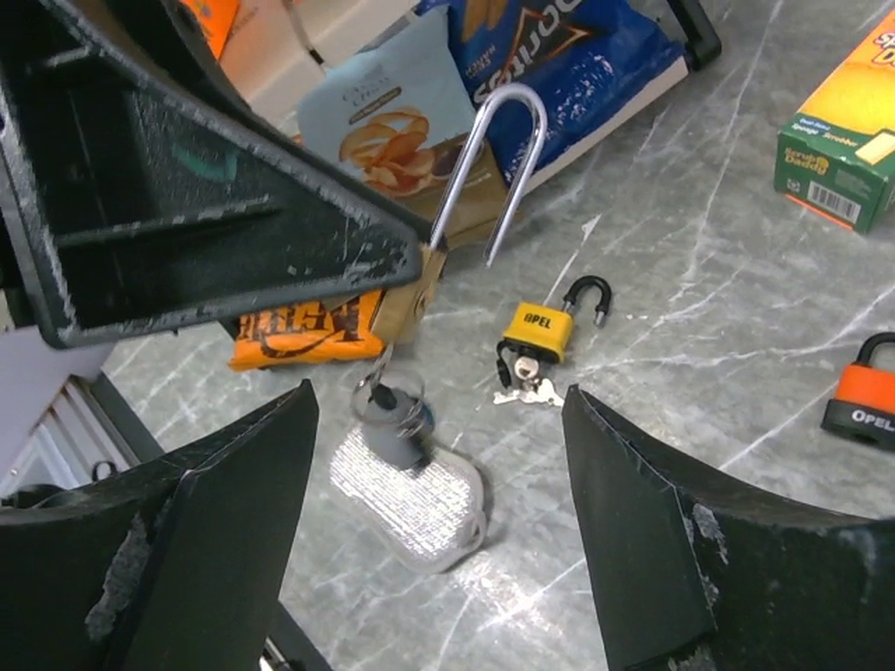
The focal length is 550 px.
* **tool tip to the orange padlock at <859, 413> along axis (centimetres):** 8.8
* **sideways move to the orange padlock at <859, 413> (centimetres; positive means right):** +24.0
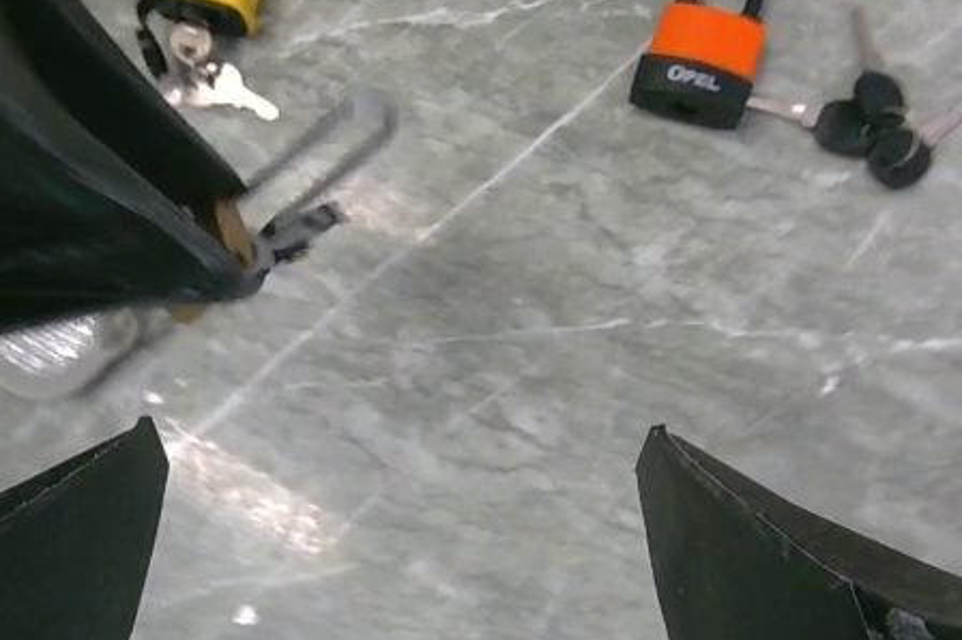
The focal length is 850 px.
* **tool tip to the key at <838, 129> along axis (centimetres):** 20.5
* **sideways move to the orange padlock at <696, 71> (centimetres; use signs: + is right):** +11.0
